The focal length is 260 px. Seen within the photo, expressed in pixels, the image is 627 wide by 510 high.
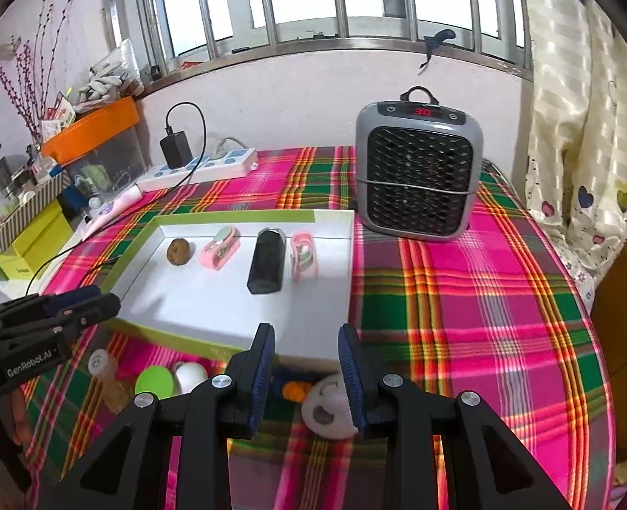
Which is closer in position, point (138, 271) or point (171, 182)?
point (138, 271)

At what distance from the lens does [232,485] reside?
108mm

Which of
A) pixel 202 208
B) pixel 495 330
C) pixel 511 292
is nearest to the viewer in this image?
pixel 495 330

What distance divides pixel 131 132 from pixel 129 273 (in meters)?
0.466

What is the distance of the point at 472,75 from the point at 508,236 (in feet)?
1.203

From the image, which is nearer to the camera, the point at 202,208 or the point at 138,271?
the point at 138,271

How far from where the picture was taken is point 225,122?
51.4 centimetres

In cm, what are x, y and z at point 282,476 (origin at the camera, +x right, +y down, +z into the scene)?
(-1.7, 13.2, 11.4)

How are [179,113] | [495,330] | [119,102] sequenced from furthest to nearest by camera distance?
[179,113] > [119,102] > [495,330]

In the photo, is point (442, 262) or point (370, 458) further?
point (442, 262)

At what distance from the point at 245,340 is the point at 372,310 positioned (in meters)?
0.102

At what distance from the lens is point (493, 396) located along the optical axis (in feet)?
0.431

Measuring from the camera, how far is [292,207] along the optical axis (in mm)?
320

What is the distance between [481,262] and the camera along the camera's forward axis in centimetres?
22.5

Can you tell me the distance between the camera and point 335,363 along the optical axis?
0.463 feet

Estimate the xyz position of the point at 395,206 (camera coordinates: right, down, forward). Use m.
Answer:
(0.075, -0.044, 0.228)

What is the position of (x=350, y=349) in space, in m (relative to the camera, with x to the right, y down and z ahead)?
(0.014, 0.036, 0.096)

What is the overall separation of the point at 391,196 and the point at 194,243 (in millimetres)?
222

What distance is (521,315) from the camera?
173 mm

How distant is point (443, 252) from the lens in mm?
238

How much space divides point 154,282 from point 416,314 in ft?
0.851

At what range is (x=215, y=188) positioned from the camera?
1.290ft

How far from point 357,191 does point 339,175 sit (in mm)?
149
